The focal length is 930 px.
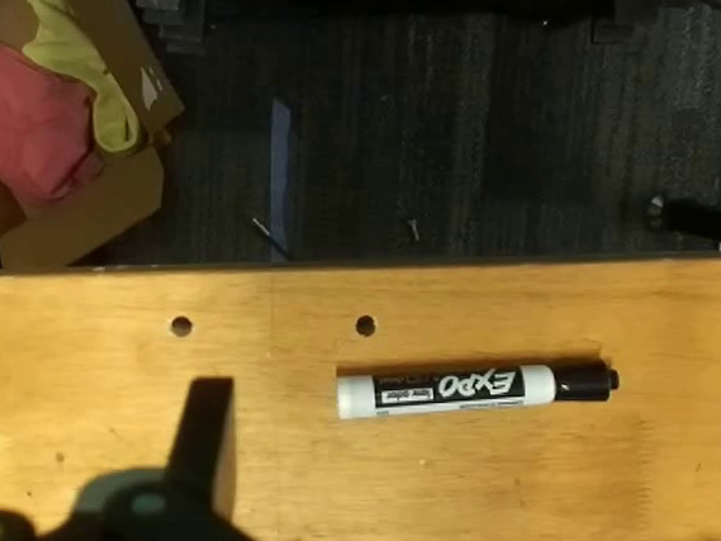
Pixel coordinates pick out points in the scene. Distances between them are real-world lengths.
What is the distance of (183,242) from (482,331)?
937 millimetres

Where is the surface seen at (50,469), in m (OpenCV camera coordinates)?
(-0.139, 0.089, 0.408)

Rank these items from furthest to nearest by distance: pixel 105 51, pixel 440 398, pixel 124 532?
pixel 105 51 > pixel 440 398 > pixel 124 532

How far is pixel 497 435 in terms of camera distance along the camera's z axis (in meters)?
0.42

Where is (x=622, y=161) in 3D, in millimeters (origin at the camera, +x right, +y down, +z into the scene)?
(361, -151, 1310)

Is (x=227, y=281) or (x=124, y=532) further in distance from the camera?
(x=227, y=281)

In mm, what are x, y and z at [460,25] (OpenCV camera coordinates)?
(133, -329, 1264)

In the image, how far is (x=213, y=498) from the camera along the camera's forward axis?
123 mm

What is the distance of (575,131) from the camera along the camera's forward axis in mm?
1299

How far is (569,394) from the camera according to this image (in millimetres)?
403

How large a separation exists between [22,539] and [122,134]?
109.1cm

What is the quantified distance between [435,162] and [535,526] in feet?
2.99

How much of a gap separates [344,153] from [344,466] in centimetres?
90.6

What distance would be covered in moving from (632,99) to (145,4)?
1008mm

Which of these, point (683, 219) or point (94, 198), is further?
point (683, 219)

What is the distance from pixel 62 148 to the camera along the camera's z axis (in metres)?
1.17

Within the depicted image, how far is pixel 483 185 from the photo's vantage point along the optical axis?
130.7 cm

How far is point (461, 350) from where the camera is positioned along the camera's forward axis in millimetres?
410

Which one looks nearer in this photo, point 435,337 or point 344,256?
point 435,337

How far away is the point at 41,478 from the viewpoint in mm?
409

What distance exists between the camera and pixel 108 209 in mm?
1121

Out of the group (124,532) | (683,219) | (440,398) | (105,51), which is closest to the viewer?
(124,532)

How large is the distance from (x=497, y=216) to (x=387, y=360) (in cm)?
93.2
